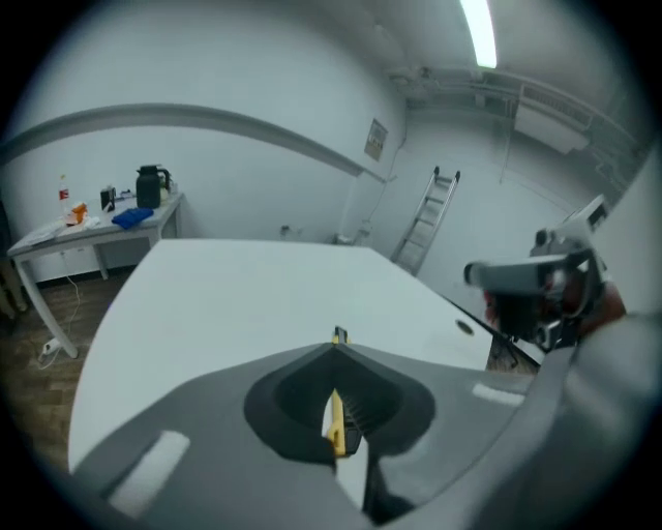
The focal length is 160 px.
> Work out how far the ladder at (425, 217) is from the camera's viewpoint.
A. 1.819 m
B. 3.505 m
A.
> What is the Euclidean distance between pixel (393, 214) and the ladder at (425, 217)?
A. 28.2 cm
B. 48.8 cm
B.
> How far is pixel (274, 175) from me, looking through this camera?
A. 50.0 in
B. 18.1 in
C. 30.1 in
A.
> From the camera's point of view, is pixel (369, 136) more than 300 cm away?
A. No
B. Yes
A.
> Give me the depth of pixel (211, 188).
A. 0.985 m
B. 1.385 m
A.
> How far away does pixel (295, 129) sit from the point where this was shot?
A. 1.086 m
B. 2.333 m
A.
